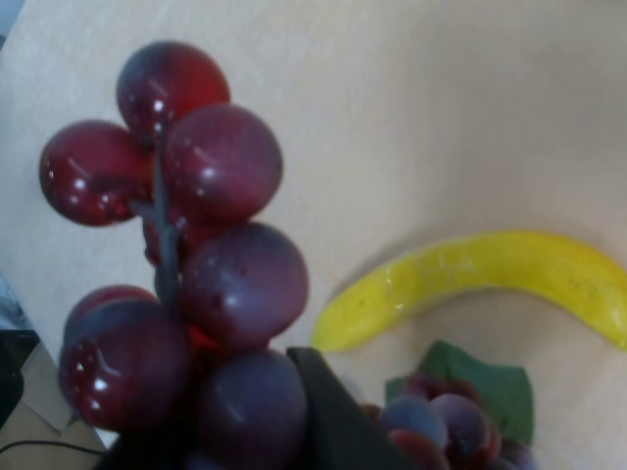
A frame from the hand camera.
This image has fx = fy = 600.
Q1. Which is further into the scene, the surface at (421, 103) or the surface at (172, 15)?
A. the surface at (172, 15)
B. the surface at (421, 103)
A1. A.

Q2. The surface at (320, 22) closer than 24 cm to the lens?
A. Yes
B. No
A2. B.

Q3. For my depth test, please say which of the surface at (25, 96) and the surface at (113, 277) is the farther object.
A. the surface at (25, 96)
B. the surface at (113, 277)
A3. A.

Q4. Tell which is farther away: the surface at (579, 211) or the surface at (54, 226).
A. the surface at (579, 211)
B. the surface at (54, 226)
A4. B.

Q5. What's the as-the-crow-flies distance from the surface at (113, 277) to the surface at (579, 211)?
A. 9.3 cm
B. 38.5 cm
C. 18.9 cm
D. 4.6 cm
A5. B.

